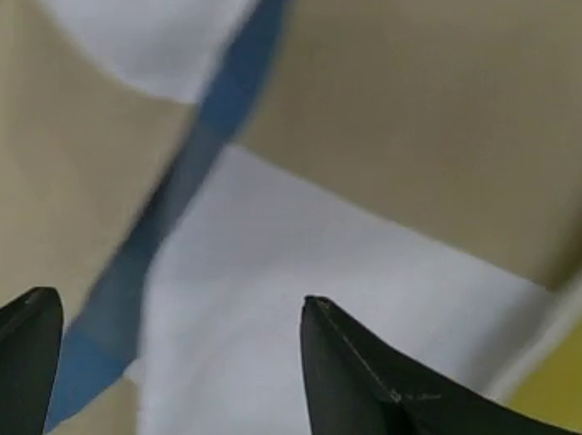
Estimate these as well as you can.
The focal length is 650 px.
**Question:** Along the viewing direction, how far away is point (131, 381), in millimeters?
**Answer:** 284 mm.

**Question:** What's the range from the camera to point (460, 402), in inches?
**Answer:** 3.5 in.

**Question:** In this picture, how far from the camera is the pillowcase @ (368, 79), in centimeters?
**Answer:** 25.7 cm.

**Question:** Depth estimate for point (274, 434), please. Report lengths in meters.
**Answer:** 0.315 m.

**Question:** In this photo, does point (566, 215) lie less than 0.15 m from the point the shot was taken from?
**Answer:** No.

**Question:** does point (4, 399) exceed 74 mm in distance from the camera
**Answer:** Yes.

